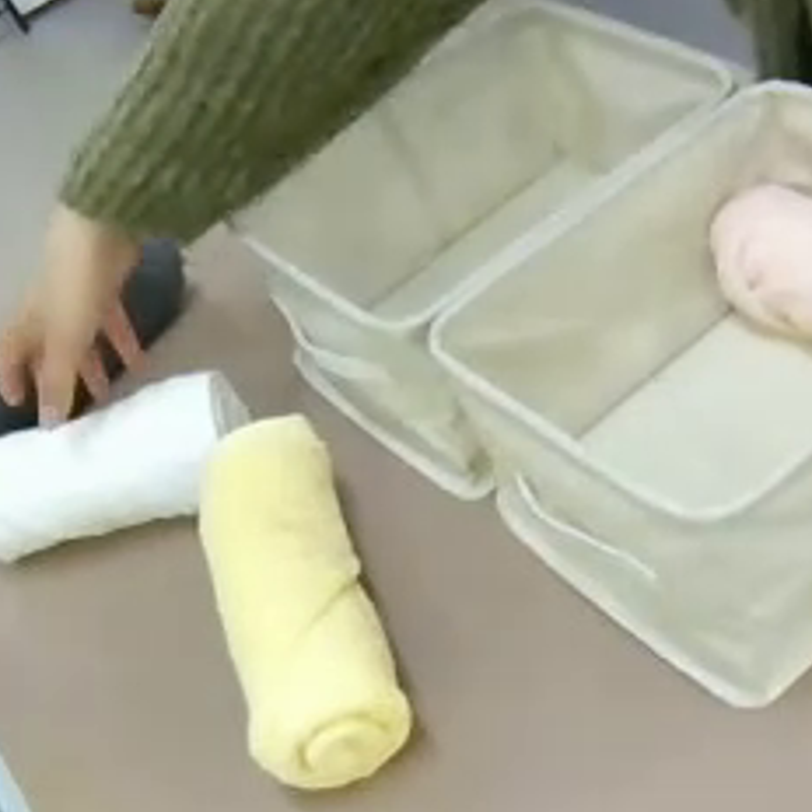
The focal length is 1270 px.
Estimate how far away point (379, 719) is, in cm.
63.4
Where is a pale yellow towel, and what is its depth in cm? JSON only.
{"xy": [330, 719], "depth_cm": 62.6}
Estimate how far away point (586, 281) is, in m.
0.69
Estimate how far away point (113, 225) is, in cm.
75.3
